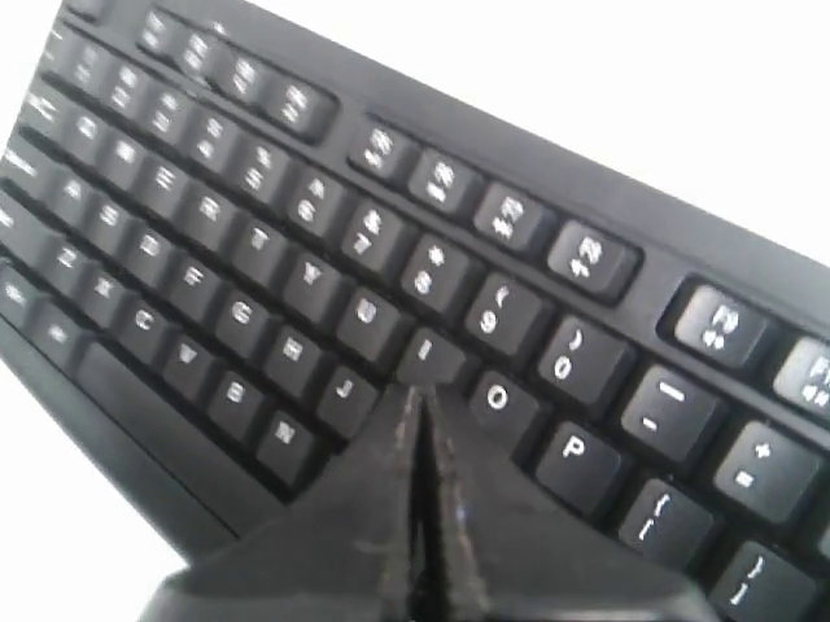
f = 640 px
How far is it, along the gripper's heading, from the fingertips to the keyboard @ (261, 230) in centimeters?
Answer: It's 6.5 cm.
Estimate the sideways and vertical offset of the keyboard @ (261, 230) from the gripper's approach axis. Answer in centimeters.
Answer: You'd move 4.2 cm to the left and 2.8 cm up.
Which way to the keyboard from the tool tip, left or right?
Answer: Left, judging by the image.
